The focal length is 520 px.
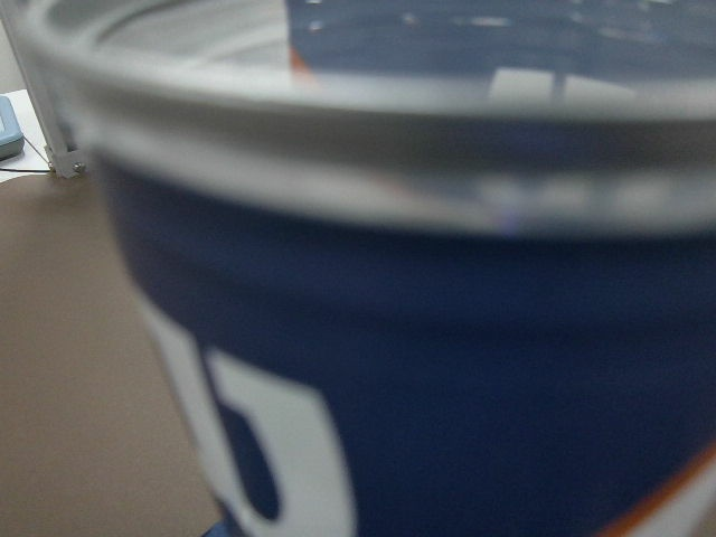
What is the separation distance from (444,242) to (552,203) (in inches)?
1.80

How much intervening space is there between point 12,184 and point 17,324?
0.681ft

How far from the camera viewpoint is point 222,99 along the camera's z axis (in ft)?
0.726

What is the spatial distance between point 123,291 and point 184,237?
152 millimetres

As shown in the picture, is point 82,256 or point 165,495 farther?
point 82,256

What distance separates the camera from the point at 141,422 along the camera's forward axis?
262 mm

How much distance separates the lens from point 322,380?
0.173 m

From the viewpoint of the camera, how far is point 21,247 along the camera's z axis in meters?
0.386

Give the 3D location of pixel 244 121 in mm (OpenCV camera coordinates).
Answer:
(-47, -62, 216)

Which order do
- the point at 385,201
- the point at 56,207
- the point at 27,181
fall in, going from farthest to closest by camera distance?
the point at 27,181
the point at 56,207
the point at 385,201

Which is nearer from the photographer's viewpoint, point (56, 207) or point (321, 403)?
point (321, 403)

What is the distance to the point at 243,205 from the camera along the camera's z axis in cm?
20.5

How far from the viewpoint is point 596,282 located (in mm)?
179

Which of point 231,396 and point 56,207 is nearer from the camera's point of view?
point 231,396

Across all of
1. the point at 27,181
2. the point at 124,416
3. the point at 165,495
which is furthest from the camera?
the point at 27,181

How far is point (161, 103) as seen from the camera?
0.243 meters

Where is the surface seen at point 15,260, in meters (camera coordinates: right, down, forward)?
(-0.248, -0.008, 0.374)

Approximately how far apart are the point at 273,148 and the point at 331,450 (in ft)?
0.391

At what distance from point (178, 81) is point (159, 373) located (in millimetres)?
155

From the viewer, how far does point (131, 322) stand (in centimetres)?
32.2

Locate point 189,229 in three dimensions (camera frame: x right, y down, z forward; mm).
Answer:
(-71, -17, 219)

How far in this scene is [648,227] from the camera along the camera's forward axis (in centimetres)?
19.4

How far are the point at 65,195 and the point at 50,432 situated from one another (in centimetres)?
25.9
